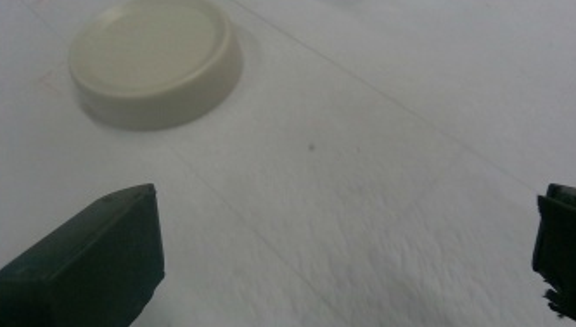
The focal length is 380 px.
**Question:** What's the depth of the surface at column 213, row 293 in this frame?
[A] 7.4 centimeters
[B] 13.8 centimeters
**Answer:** [B]

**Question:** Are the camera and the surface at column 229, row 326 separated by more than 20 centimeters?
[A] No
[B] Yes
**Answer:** [A]

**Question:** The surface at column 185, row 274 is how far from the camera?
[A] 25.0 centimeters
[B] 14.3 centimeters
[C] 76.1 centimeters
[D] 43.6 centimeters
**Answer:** [B]

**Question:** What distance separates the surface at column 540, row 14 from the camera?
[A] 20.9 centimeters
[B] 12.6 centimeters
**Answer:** [A]

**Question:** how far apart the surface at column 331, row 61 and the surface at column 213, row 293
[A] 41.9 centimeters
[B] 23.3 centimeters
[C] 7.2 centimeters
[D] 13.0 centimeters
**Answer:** [D]

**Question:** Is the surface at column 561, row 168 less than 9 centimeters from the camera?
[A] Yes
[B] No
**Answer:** [B]

